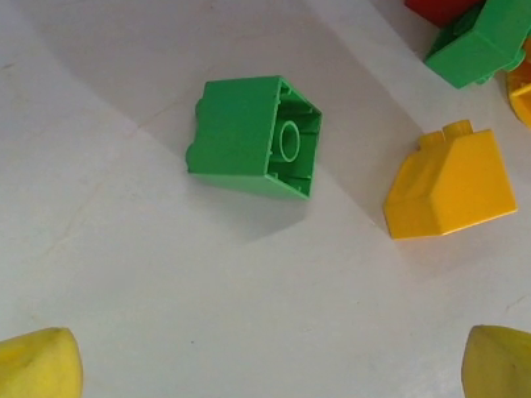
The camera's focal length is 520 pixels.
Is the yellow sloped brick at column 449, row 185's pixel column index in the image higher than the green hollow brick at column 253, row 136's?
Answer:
yes
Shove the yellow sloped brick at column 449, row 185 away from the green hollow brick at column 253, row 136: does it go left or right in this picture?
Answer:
right
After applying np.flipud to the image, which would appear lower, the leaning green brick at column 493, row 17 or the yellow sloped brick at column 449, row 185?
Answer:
the leaning green brick
